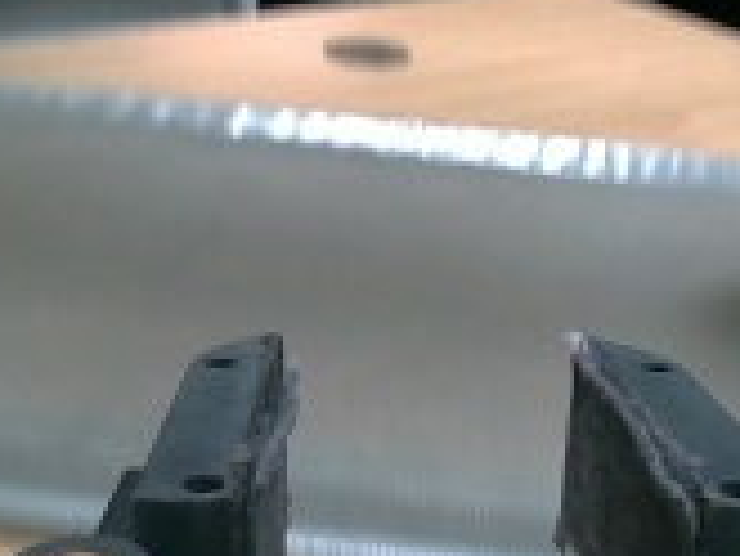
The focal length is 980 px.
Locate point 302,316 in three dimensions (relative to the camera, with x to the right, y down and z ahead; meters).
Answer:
(-0.022, 0.013, 0.311)

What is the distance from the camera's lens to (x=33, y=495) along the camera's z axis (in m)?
0.23

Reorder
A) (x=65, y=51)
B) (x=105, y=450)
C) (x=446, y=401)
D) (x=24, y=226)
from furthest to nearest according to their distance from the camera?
(x=65, y=51)
(x=24, y=226)
(x=446, y=401)
(x=105, y=450)

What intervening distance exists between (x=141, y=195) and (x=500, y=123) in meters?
0.19

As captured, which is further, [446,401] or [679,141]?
[679,141]

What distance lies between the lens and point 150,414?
26.0cm

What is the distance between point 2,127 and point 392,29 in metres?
0.26

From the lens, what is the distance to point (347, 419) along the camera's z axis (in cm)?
26.7

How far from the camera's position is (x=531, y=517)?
0.784 feet

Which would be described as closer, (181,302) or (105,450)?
(105,450)

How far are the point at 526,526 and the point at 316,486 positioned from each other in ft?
0.17

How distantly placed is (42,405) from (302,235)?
0.424 feet

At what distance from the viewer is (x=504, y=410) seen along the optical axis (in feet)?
0.91

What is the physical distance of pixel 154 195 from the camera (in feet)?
1.25

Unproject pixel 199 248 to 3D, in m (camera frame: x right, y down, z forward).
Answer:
(-0.060, -0.010, 0.345)

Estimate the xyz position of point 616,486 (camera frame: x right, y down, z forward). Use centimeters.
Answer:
(2.3, 2.0, 9.1)

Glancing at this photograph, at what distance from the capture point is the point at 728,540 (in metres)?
0.07

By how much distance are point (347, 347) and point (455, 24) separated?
38.1 cm

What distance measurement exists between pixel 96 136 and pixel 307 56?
0.519 ft

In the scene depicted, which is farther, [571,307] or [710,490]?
[571,307]

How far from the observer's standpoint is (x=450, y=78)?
0.53m

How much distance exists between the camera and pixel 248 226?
1.186ft

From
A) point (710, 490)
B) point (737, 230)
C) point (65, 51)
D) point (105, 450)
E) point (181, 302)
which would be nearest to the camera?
point (710, 490)
